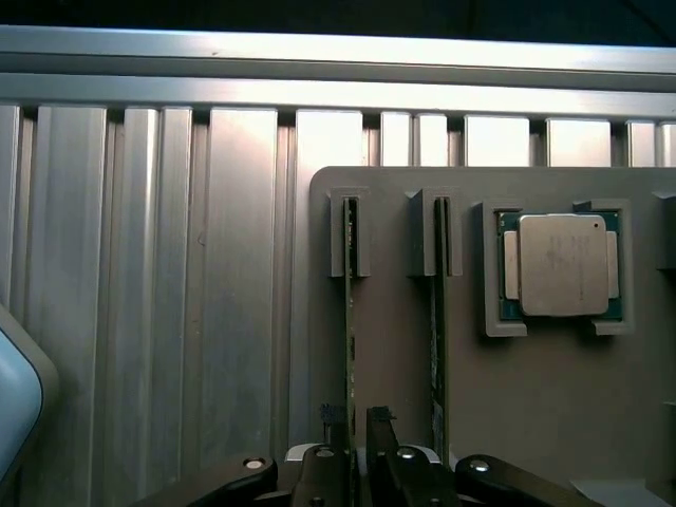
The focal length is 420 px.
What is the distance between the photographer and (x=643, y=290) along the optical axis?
0.188 metres

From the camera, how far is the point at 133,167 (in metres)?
0.193

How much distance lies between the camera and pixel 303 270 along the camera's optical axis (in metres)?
0.191

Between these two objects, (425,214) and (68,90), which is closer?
(425,214)

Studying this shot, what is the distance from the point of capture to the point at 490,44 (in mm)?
200

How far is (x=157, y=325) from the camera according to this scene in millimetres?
189

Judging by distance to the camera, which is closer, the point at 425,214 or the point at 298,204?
the point at 425,214

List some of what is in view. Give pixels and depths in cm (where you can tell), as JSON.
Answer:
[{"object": "square silver processor", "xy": [560, 264], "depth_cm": 17.3}, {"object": "grey fixture", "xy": [397, 358], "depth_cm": 18.3}, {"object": "ram", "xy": [351, 316]}]

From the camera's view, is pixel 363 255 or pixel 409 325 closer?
pixel 363 255

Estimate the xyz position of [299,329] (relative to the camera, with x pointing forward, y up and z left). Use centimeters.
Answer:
(18.9, -3.2, 1.7)

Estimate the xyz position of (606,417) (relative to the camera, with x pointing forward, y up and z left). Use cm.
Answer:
(18.5, -7.2, -12.1)

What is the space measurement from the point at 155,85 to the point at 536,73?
0.599ft

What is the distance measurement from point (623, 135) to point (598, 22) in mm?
1246

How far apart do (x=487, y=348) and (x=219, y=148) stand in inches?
6.00

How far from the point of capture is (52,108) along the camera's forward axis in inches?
7.57

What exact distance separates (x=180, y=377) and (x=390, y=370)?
0.095 meters

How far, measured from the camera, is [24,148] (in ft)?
0.631

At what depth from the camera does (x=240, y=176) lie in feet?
0.636
